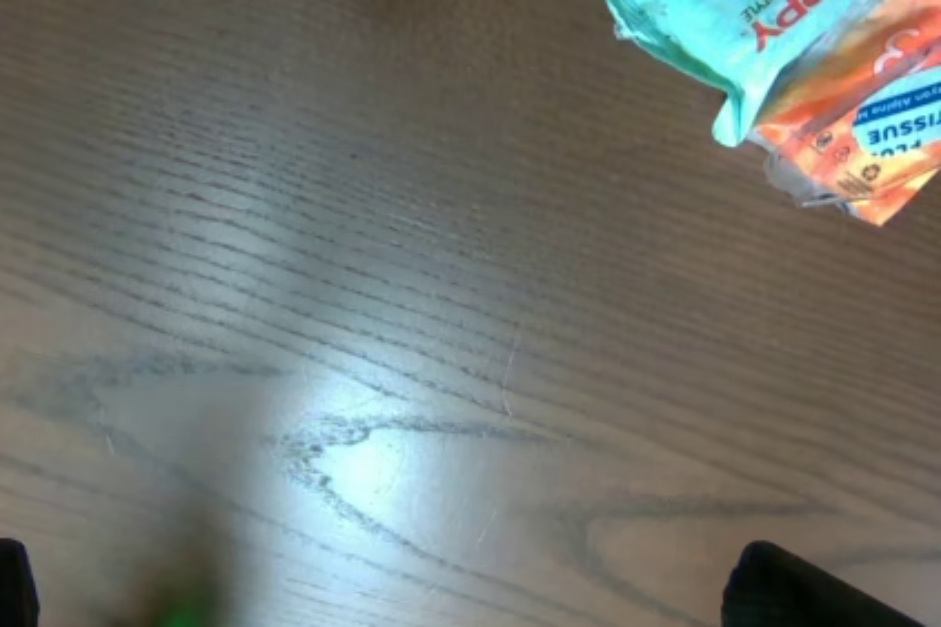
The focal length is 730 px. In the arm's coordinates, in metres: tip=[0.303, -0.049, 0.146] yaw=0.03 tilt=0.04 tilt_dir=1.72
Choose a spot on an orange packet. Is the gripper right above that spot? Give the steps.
Orange packet: pixel (884, 103)
Spot straight below the gripper: (380, 232)
Gap right in the picture ≈ 0.132 m
Gap up in the picture ≈ 0.049 m
Picture right, in the arm's axes = (cos(yaw), sin(yaw)) = (cos(0.03), sin(0.03)) = (1.000, 0.030)
Picture up, in the arm's axes = (-sin(yaw), cos(yaw)) = (-0.030, 1.000)
Move = gap right × picture right + gap up × picture up = 0.132 × (1.000, 0.030) + 0.049 × (-0.030, 1.000) = (0.131, 0.053) m
Goal = tip + move = (0.303, -0.049) + (0.131, 0.053) = (0.434, 0.004) m
Distance to move = √(0.131² + 0.053²) = 0.141 m
Lined up (within 0.02 m)? 0.141 ≥ 0.02, so no
